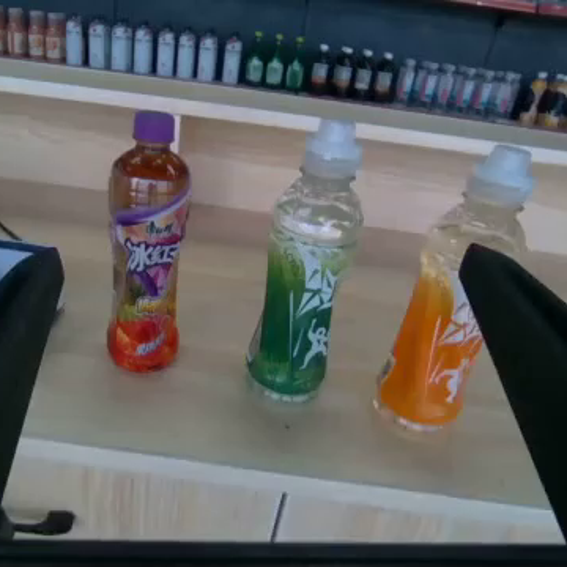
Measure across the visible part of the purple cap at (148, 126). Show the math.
Physical size: about 2.5 cm
Edges: (134, 126), (174, 126)
Size in the image = 174 - 134 = 40 px
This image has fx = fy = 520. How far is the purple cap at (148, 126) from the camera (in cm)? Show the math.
Depth = focal length * physical size / size in the image = 520 * 2.5 / 40 = 32.5 cm
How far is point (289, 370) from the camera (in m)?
0.408
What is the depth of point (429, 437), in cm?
43.2
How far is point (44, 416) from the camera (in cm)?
40.6
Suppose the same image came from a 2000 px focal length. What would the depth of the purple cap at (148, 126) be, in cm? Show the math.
Depth = focal length * physical size / size in the image = 2000 * 2.5 / 40 = 125.0 cm
